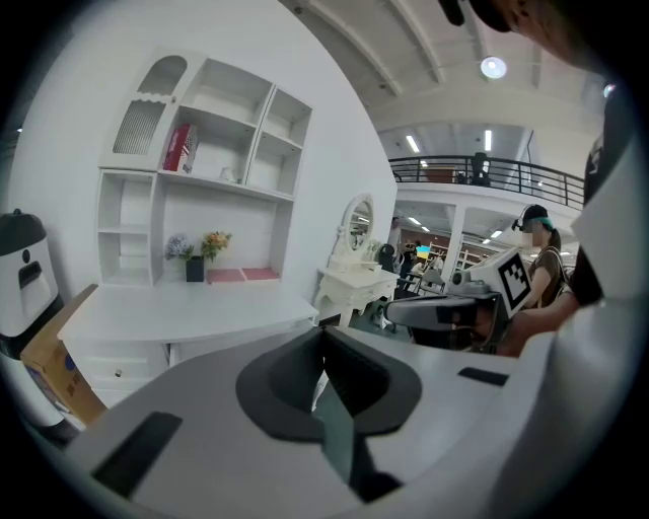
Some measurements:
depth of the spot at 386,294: 5.4 feet
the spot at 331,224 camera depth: 4.8 feet
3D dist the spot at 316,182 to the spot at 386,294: 4.6 feet
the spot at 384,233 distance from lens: 7.3 feet
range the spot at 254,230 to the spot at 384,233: 6.2 feet
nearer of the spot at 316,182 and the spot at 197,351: the spot at 197,351
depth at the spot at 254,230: 3.3 feet
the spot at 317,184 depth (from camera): 4.1 feet
